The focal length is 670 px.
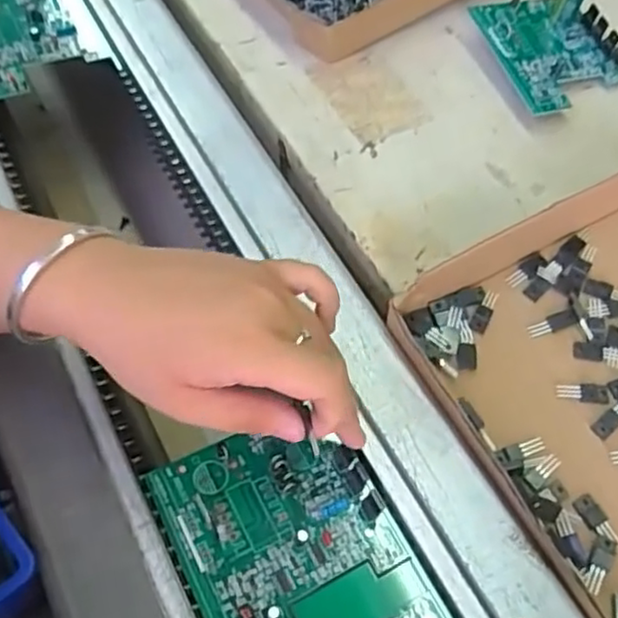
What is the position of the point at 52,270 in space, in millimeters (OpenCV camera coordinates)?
(-99, -15, 273)

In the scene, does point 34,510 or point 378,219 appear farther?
point 378,219

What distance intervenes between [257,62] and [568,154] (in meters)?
0.240

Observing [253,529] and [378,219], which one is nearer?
[253,529]

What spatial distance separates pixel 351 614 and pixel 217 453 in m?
0.098

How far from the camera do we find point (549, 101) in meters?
0.464

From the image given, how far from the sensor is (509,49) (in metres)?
0.484

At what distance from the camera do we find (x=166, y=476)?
1.061 ft

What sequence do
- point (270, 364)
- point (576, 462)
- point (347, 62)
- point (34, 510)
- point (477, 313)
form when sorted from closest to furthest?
point (270, 364)
point (34, 510)
point (576, 462)
point (477, 313)
point (347, 62)

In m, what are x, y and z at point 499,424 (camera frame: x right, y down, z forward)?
(0.101, 0.061, 0.343)

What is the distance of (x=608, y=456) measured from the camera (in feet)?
1.092

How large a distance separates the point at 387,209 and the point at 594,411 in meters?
0.179

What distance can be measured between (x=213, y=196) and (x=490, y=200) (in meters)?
0.179

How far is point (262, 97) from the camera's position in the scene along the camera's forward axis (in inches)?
19.63

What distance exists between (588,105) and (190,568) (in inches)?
16.08

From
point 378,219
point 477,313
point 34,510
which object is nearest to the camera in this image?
point 34,510

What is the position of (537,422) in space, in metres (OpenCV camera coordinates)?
(0.122, 0.060, 0.343)

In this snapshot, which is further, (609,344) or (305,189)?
(305,189)

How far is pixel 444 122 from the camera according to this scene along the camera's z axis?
0.473 metres

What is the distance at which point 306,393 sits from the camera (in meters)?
0.258

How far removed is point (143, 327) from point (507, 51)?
0.359m

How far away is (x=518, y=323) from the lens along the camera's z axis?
37.4 cm

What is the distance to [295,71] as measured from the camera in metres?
0.509
